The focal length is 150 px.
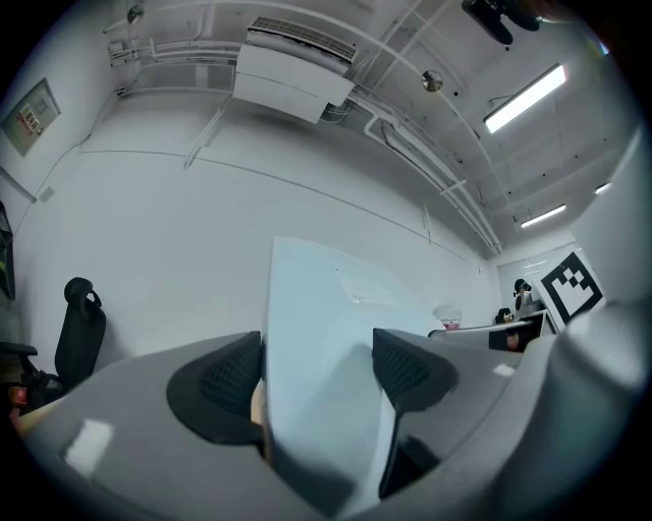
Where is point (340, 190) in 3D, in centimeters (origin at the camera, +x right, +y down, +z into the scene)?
(14.3, -63.6, 135.9)

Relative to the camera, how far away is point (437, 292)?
1.64 meters

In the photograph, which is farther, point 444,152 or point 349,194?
point 444,152

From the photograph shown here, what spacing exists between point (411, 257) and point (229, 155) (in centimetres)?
197.0

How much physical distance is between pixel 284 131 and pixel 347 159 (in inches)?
29.80

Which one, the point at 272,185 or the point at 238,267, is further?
the point at 272,185

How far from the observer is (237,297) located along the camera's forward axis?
779mm

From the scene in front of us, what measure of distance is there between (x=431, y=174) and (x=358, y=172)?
96.8 centimetres

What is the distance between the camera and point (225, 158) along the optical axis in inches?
37.57

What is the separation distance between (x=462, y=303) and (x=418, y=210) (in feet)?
5.42

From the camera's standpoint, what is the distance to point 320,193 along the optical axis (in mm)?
1245

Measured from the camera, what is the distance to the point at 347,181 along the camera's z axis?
1.45m

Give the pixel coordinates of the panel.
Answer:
[326, 337]

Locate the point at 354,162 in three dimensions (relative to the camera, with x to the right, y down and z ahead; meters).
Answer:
(0.336, -1.135, 1.615)

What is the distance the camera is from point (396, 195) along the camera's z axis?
180.2 cm

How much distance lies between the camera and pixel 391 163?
2067mm

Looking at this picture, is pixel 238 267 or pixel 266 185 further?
pixel 266 185

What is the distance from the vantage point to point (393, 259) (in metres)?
1.41
